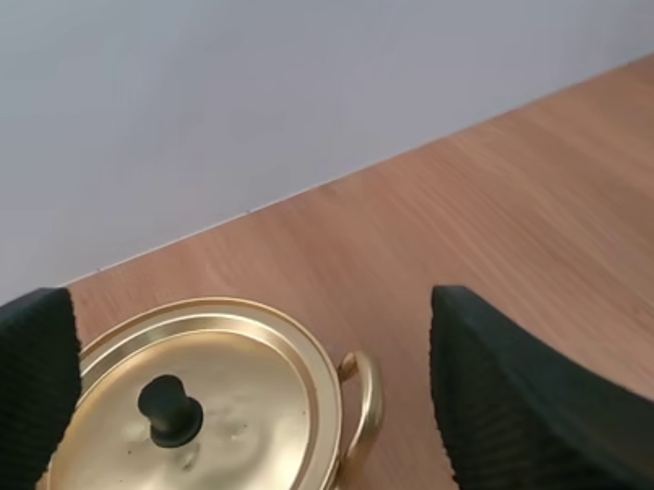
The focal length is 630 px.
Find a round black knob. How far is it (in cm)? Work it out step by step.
Position in the image: (176, 416)
Opposite edges: (146, 385), (191, 440)
Span in the image = sqrt((191 - 146)^2 + (440 - 385)^2) = 71 px
Actual span ≈ 3.4 cm
Depth = focal length * actual span / span in the image = 630 * 3.4 / 71 = 30.2 cm
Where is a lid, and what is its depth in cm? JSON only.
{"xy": [202, 440], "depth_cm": 30.3}
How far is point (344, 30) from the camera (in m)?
0.518
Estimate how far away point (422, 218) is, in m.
0.525
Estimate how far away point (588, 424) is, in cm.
6.5
